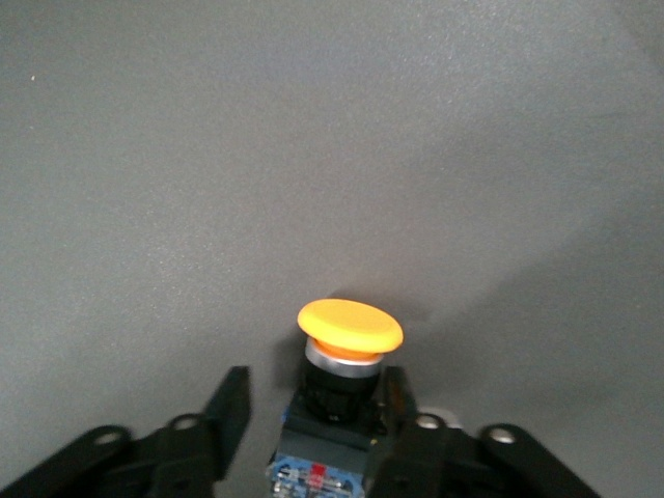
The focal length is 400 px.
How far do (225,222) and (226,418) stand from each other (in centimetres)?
7.8

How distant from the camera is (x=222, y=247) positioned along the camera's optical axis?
0.170 m

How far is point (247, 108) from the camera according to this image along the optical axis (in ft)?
0.537

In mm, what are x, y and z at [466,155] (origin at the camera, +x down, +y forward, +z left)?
(-38, 158, -52)

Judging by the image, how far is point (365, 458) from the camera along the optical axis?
5.69 inches

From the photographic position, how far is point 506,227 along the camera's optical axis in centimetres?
15.9

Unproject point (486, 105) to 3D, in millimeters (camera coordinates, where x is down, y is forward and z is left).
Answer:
(-57, 156, -59)

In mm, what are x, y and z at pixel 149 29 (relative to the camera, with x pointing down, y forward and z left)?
(-91, 164, 76)

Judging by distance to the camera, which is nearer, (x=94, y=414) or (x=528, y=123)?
(x=528, y=123)

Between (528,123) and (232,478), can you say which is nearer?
(528,123)

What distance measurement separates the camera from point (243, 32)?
0.528ft

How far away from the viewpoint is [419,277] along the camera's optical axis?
0.539 ft

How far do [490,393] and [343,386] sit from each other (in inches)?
2.64

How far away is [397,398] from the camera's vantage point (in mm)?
131

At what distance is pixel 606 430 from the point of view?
0.163m

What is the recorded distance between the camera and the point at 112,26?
0.165 m

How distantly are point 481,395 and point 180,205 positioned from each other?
15.0 cm

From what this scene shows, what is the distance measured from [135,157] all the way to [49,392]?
0.380 feet

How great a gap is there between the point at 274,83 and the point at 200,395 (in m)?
0.137

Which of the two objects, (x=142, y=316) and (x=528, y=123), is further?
(x=142, y=316)

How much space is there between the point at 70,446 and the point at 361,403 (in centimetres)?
9.1
